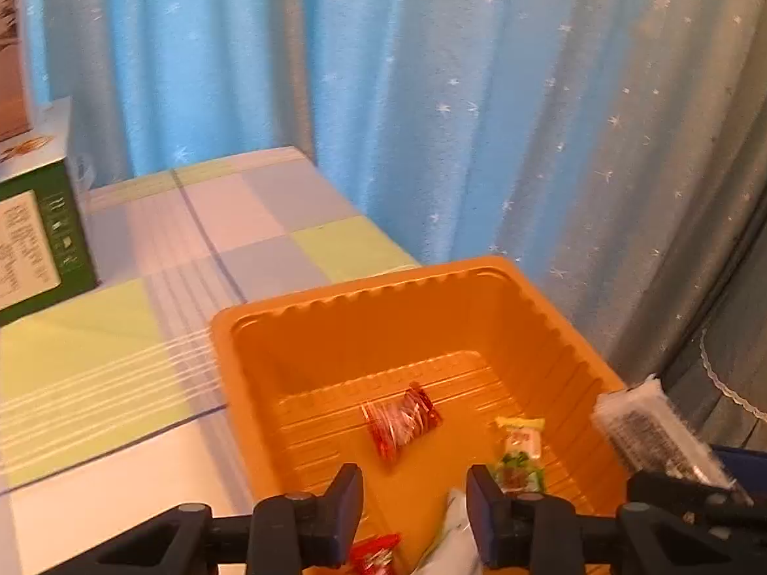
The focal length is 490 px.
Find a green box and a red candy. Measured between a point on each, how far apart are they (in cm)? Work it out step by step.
Green box: pixel (17, 210), depth: about 27.9 cm
Red candy: pixel (398, 422), depth: about 30.5 cm
Difference in the image plane: about 34.4 cm
Depth difference = 30.5 - 27.9 = 2.6 cm
Straight-line distance = sqrt(difference in the image plane^2 + depth difference^2) = sqrt(34.4^2 + 2.6^2) = 34.5 cm
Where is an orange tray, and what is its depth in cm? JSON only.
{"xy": [471, 331], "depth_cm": 36.8}
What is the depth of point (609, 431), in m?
0.198
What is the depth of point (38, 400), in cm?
28.1
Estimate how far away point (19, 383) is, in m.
0.286
